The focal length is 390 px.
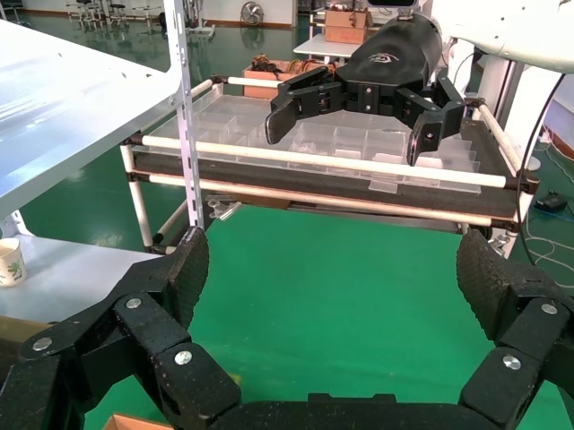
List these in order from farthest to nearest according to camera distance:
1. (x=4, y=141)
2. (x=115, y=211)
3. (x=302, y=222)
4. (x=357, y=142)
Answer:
(x=115, y=211)
(x=357, y=142)
(x=302, y=222)
(x=4, y=141)

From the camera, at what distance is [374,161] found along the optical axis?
3.266 ft

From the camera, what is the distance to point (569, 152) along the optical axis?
10.227ft

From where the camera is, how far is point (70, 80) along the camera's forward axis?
0.644 metres

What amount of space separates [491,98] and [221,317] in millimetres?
1880

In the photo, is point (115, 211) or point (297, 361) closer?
point (297, 361)

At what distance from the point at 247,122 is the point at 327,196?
19.01 inches

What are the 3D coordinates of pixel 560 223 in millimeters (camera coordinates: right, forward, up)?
(1726, 2328, -53)

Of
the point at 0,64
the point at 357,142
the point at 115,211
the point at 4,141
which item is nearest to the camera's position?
the point at 4,141

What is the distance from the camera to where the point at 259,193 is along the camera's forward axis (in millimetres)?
1101

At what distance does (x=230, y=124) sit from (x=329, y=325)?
90.3 centimetres

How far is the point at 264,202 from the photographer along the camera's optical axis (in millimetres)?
1142

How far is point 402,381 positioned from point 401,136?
885 mm

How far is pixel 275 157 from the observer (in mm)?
1044

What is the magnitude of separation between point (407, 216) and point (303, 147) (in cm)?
35.6

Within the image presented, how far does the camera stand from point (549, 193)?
8.249 feet

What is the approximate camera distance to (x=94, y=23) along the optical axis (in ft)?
16.911

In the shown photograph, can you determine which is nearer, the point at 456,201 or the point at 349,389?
the point at 349,389

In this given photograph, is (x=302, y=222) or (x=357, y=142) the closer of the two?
(x=302, y=222)

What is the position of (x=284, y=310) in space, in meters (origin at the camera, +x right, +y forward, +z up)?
(-0.003, 0.629, -0.154)

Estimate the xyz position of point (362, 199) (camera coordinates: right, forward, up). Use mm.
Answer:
(201, 1022, 41)

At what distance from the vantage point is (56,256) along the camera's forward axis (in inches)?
37.12

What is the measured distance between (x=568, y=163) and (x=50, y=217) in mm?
3783
